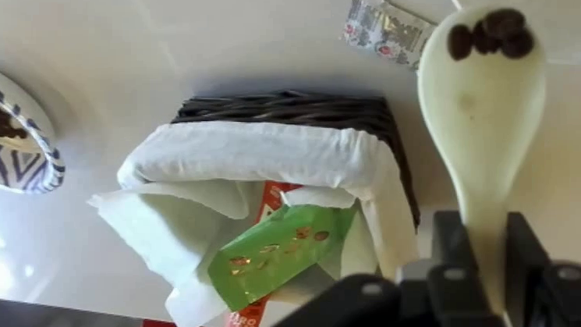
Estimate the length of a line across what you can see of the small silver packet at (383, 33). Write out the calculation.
Real size ~ 3.2 cm
Edges: (375, 52), (397, 4)
Size in the image = sqrt((397 - 375)**2 + (52 - 4)**2) = 53 px
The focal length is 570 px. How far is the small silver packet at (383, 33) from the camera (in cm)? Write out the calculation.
Depth = focal length * real size / size in the image = 570 * 3.2 / 53 = 34.4 cm
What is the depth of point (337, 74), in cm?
37.0
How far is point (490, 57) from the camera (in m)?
0.155
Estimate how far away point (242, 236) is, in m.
0.329
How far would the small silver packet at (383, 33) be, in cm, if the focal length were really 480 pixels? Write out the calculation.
Depth = focal length * real size / size in the image = 480 * 3.2 / 53 = 29.0 cm
